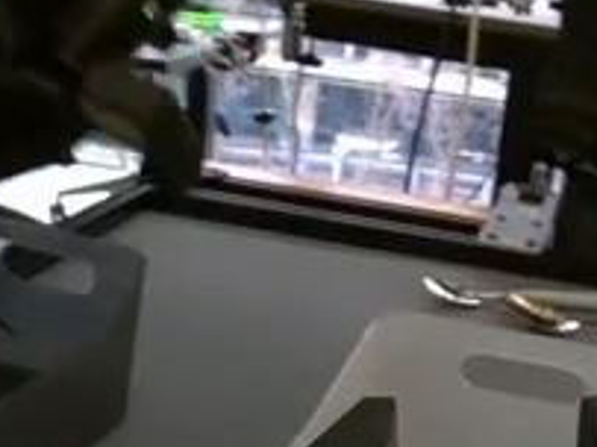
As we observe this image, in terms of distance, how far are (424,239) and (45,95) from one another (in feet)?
1.347

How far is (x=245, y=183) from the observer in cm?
83.8

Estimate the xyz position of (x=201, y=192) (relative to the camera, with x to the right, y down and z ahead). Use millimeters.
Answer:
(-79, -25, 815)

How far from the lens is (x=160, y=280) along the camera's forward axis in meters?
0.659

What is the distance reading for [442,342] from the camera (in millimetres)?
430

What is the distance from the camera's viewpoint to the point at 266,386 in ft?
1.723

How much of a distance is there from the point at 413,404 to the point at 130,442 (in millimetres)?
138

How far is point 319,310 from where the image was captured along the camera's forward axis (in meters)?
0.631

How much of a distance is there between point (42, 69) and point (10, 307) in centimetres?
16.3

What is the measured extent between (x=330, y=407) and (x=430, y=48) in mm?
1033

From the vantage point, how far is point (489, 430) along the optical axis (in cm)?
43.0

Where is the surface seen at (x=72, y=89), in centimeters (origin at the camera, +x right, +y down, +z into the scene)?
(-8.9, -5.3, 39.4)

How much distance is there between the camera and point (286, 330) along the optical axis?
0.598m

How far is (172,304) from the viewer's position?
2.043 ft

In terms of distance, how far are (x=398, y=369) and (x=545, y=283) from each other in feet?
1.018

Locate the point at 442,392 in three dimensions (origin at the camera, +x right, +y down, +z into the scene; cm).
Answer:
(6.7, 7.8, 43.3)

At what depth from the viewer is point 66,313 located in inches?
19.43

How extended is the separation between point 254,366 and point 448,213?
311 millimetres
